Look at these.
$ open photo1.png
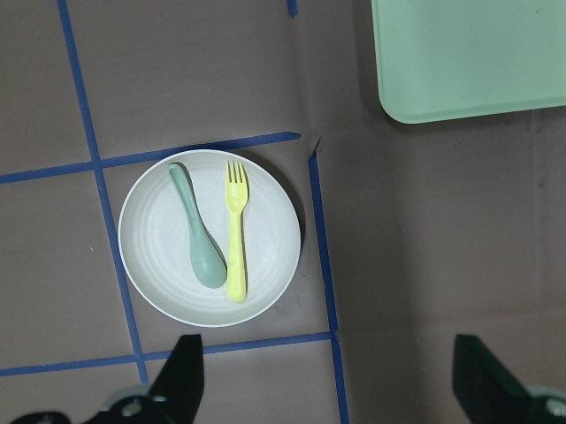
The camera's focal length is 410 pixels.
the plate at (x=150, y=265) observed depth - 49.1 cm
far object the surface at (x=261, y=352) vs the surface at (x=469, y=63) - The surface at (x=261, y=352)
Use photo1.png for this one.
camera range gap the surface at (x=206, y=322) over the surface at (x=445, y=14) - 7.3 cm
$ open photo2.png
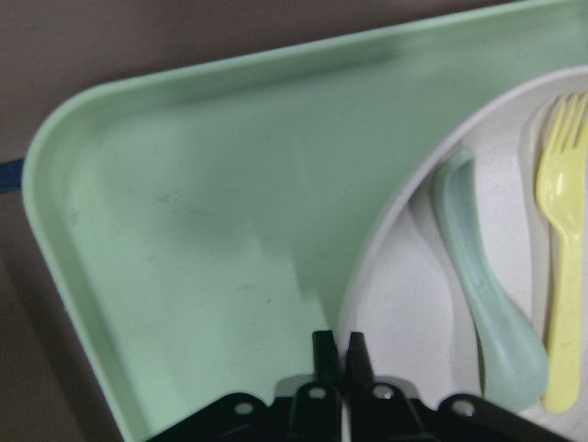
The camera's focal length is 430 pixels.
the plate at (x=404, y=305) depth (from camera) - 18.6 cm
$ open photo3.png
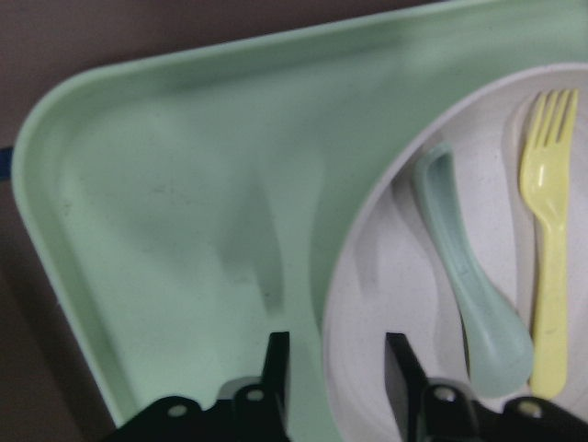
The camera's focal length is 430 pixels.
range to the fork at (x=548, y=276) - 21.7 cm
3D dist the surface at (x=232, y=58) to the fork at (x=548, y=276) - 18.5 cm
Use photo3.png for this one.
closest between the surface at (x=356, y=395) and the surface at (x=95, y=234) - The surface at (x=95, y=234)
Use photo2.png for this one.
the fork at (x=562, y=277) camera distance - 20.5 cm
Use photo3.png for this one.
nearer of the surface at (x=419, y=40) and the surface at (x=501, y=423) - The surface at (x=501, y=423)
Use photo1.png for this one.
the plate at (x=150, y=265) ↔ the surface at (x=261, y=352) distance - 17.5 cm
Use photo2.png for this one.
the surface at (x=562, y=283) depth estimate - 20.6 cm
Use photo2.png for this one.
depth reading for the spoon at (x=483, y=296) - 19.4 cm
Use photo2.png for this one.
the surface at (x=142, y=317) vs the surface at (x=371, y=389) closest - The surface at (x=371, y=389)
